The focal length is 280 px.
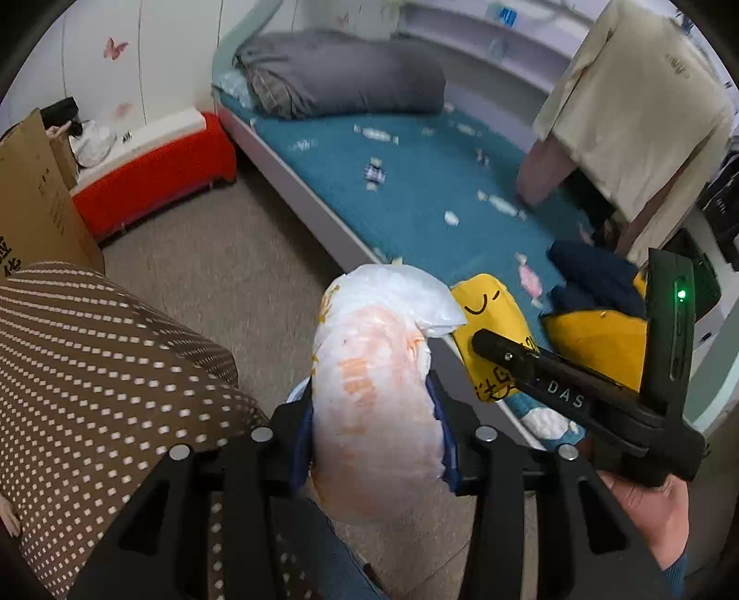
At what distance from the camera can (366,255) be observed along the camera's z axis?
0.608 meters

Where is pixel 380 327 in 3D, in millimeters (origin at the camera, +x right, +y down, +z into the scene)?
(3, 8, 118)

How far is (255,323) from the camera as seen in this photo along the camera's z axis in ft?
2.917

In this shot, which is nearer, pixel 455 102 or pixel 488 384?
pixel 488 384

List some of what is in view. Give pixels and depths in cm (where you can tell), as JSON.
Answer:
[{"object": "grey rolled duvet", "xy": [342, 79], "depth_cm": 78.1}, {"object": "red storage box", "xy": [153, 180], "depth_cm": 84.7}, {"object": "bed", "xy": [430, 194], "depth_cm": 72.6}, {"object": "white plastic bag", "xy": [374, 397], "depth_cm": 9.1}, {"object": "brown bench", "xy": [93, 369]}]

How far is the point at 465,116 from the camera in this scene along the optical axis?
127.0 cm

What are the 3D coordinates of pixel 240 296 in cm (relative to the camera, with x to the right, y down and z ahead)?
(-46.4, -4.2, 92.6)

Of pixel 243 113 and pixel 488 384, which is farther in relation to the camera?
pixel 243 113

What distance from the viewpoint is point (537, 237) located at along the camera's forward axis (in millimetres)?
740

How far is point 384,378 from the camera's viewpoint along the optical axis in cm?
9.8

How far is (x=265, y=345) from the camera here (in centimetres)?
85.9

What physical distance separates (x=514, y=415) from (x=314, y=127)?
3.383 feet

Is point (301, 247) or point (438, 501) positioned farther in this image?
point (301, 247)

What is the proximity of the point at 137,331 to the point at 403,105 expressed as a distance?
1.279 metres

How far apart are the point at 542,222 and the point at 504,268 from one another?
36.8 centimetres

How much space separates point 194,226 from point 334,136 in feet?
2.381

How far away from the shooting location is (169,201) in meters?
1.002

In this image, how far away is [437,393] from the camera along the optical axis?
0.102 meters
